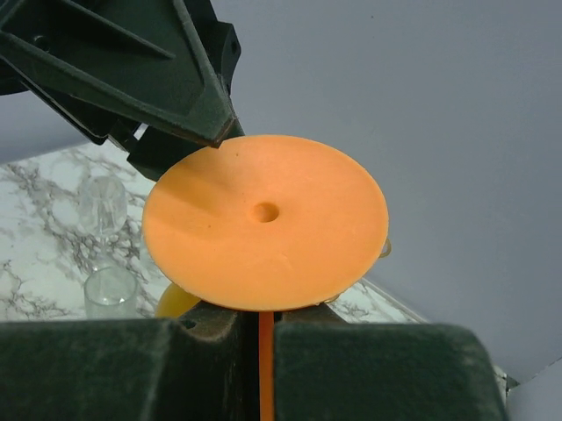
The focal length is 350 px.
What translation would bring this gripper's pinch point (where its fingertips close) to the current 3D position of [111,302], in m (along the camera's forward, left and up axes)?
(0.339, 0.241, -0.108)

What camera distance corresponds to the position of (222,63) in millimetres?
189

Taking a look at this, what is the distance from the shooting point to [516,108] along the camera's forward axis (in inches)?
21.32

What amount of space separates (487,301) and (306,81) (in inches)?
23.11

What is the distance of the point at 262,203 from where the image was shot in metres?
0.106

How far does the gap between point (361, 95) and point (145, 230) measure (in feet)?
2.082

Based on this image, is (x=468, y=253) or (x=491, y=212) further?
(x=468, y=253)

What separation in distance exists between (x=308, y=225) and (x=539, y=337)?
2.655 feet

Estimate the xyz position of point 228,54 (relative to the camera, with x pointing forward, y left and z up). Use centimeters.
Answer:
(19.8, 3.2, 9.2)

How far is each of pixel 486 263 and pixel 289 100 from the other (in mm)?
522

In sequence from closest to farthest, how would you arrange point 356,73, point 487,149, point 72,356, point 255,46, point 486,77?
point 72,356, point 486,77, point 487,149, point 356,73, point 255,46

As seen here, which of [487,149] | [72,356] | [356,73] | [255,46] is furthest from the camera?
[255,46]

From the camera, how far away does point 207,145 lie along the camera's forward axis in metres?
0.104

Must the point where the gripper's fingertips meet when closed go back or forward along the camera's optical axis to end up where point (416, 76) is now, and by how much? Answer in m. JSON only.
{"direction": "forward", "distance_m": 0.445}

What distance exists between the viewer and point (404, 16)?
0.564 meters

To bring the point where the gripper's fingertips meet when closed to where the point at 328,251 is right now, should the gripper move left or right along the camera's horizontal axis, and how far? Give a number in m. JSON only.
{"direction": "right", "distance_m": 0.018}

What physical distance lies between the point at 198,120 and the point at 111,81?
1.39 inches

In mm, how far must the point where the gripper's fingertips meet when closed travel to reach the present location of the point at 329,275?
65

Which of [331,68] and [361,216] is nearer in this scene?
[361,216]

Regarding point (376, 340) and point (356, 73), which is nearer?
point (376, 340)

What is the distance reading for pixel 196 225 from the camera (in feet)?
0.322

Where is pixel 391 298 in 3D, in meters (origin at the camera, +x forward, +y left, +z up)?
(0.804, -0.252, -0.201)

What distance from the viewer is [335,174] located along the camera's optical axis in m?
0.114

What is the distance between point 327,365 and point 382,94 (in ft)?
2.208

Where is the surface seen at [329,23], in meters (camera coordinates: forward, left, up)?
(0.629, -0.085, 0.350)

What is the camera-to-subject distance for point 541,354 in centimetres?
69.4

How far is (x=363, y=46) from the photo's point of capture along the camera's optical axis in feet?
2.021
